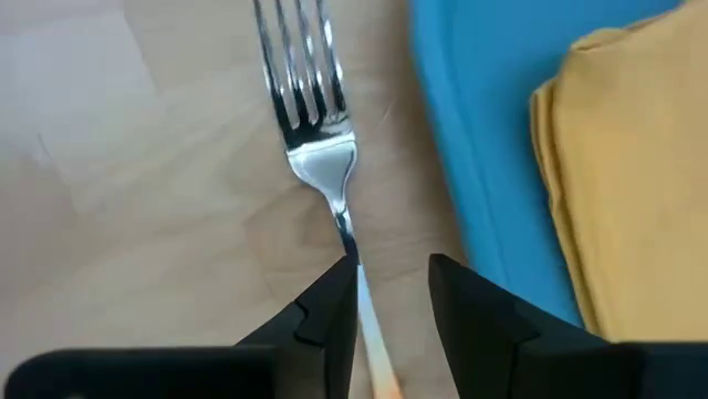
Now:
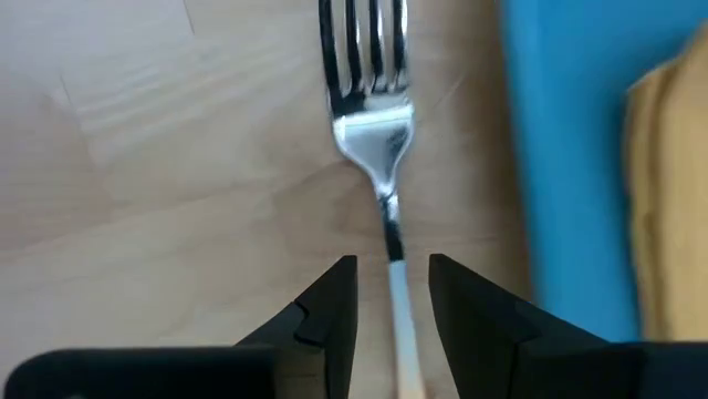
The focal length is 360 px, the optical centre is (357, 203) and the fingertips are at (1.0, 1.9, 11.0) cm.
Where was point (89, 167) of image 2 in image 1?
[75, 213]
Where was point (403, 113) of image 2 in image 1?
[347, 138]
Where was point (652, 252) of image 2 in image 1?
[568, 231]
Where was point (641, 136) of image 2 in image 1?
[542, 137]
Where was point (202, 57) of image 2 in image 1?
[167, 111]
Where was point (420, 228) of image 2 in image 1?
[372, 236]
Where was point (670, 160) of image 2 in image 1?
[569, 153]
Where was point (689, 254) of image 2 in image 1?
[596, 230]
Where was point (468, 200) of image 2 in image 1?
[409, 206]
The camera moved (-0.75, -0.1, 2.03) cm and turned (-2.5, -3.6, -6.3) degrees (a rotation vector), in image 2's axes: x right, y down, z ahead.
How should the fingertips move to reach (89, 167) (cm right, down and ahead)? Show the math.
In image 1: (75, 213)
Lens distortion: small
Corrected for the turn = (75, 213) rotated by (2.5, 3.6, 6.3) degrees = (111, 169)
Parallax in x = 111 − 89 = 22 px
Pixels from centre = 111 − 357 = -246 px
Depth = (focal length × move right − pixels from centre × move ahead) ÷ parallax = (360 × (-0.75) − (-246) × 2.03) ÷ 22 = (-270 − (-499.38)) ÷ 22 = 229.38 ÷ 22 = 10.4 cm
Right of the camera ≈ -7.9 cm
Down from the camera ≈ -1.0 cm
From the fingertips = (right, down, depth) − fingertips = (-7.9, -1.0, 10.4) − (1.0, 1.9, 11.0) = (-8.9, -2.9, -0.6) cm
If I closed now, would that point be between the fingertips? no
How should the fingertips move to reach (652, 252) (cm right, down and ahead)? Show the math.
In image 1: (568, 231)
Lens distortion: small
Corrected for the turn = (568, 231) rotated by (2.5, 3.6, 6.3) degrees = (595, 241)
Parallax in x = 595 − 652 = -57 px
Pixels from centre = 595 − 357 = 238 px
Depth = (focal length × move right − pixels from centre × move ahead) ÷ parallax = (360 × (-0.75) − 238 × 2.03) ÷ (-57) = (-270 − 483.14) ÷ (-57) = -753.14 ÷ (-57) = 13.2 cm
Right of the camera ≈ 11.0 cm
Down from the camera ≈ 1.8 cm
From the fingertips = (right, down, depth) − fingertips = (11.0, 1.8, 13.2) − (1.0, 1.9, 11.0) = (10.0, -0.1, 2.2) cm
If I closed now, would that point be between the fingertips? no
